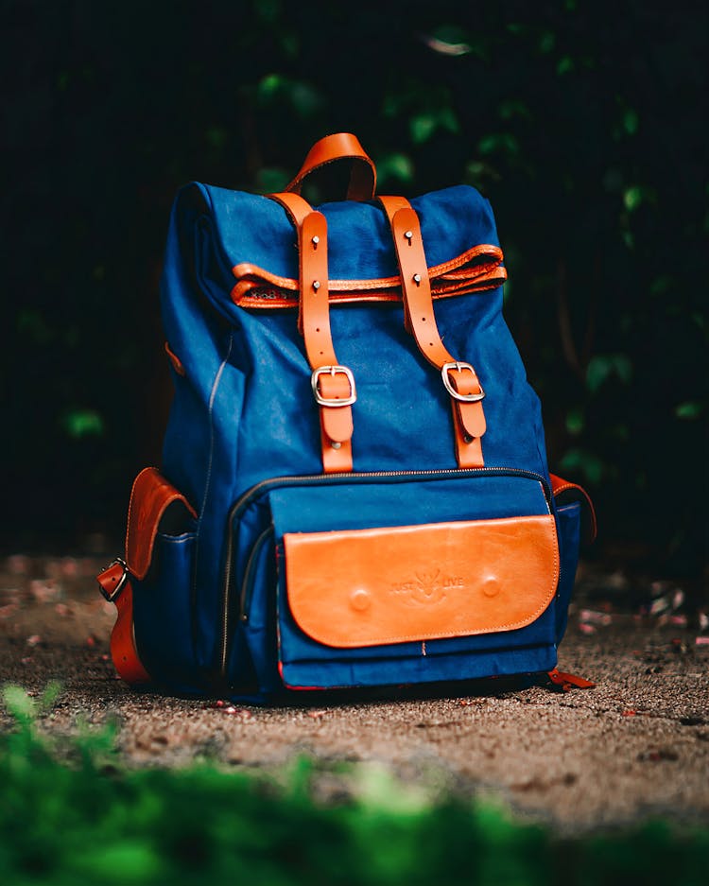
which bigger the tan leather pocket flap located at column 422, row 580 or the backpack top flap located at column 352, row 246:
the backpack top flap
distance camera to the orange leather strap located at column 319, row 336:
1.34 m
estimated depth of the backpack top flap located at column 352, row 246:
1.39 m
